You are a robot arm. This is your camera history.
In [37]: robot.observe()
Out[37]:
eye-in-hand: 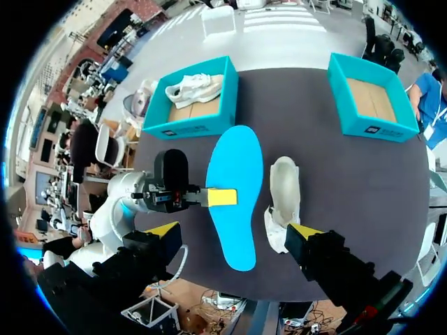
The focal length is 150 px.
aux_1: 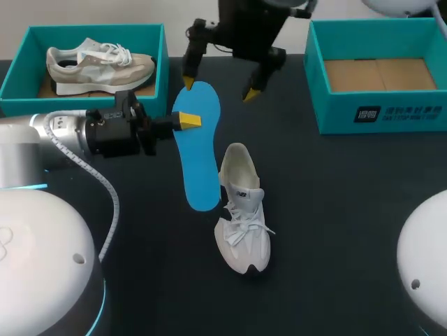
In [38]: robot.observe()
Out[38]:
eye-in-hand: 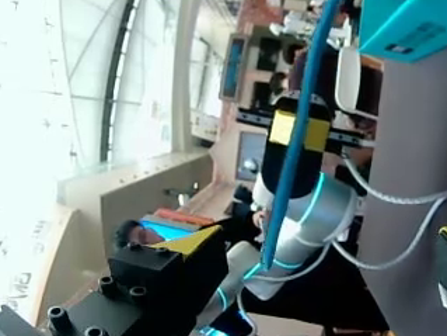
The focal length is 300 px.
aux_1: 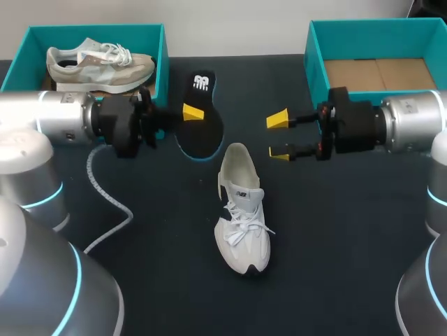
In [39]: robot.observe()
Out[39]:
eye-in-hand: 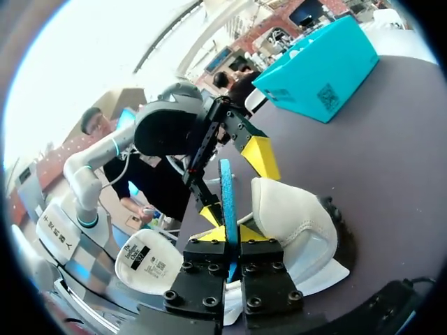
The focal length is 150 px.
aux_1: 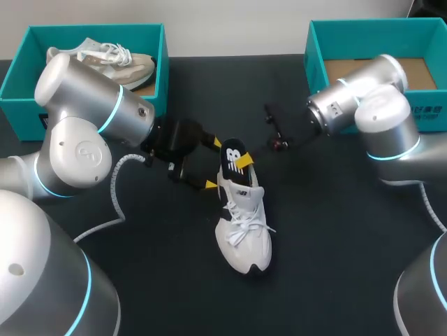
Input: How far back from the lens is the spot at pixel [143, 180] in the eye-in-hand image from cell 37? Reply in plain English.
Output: Looks like 0.267 metres.
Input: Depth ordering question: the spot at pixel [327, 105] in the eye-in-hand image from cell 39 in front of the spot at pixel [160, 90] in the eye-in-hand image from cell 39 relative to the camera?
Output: Nope
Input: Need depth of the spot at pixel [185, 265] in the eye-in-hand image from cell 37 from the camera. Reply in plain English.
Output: Estimated at 0.518 metres.
